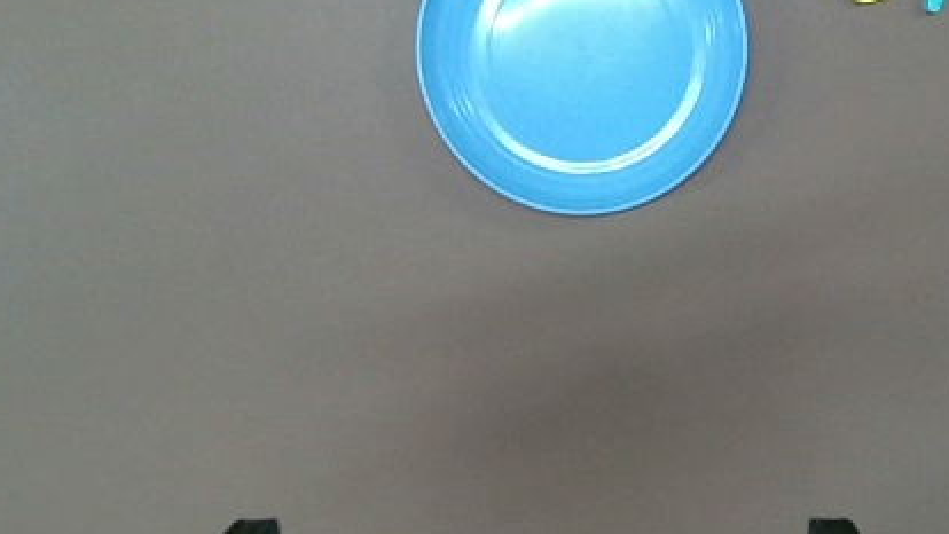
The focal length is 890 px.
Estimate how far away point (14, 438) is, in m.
0.584
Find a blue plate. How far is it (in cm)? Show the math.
Pixel: (583, 37)
Edge pixels: (418, 48), (746, 48)
Apparent size = 746 - 418 = 328 px
Real size ≈ 19.6 cm
Depth = focal length × real size / apparent size = 890 × 19.6 / 328 = 53.2 cm
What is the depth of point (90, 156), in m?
0.558
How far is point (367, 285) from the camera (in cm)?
57.3
